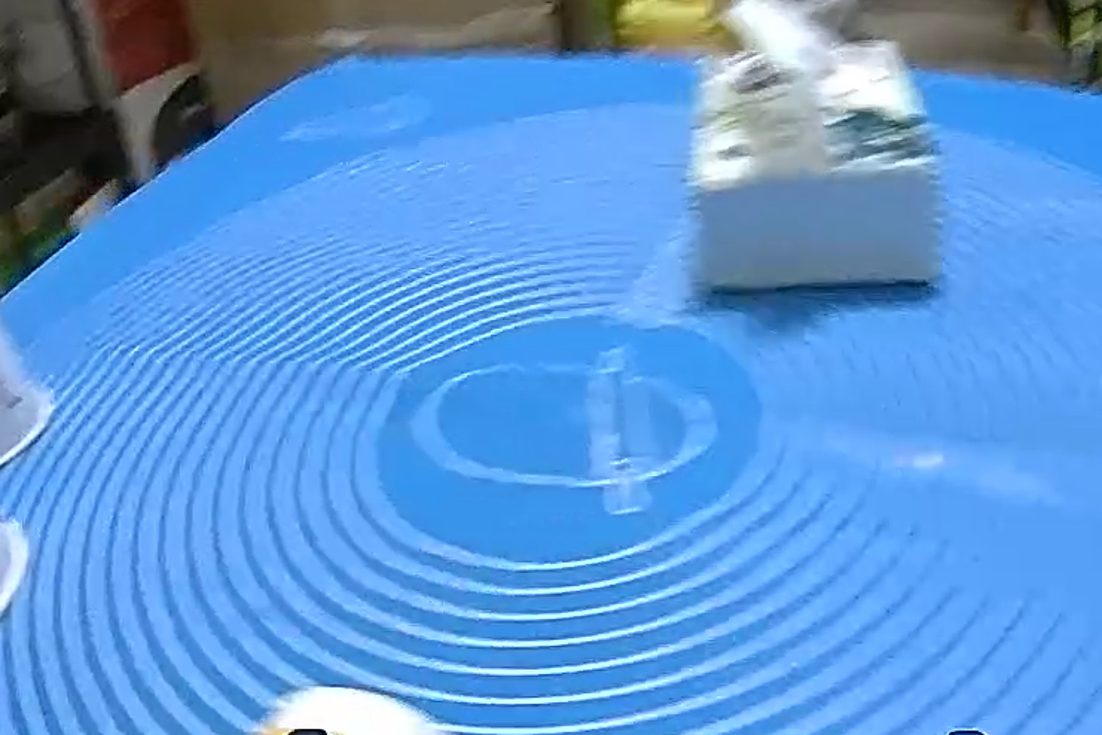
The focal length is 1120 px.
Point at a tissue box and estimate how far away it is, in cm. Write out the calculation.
Pixel: (835, 201)
Endpoints: (690, 171), (937, 161)
Apparent size = √((937 - 690)² + (171 - 161)²) = 247 px
Physical size ≈ 8.9 cm
Distance = focal length × physical size / apparent size = 1120 × 8.9 / 247 = 40.4 cm
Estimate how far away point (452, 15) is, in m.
1.206
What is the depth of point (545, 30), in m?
1.367
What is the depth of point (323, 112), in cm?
63.4
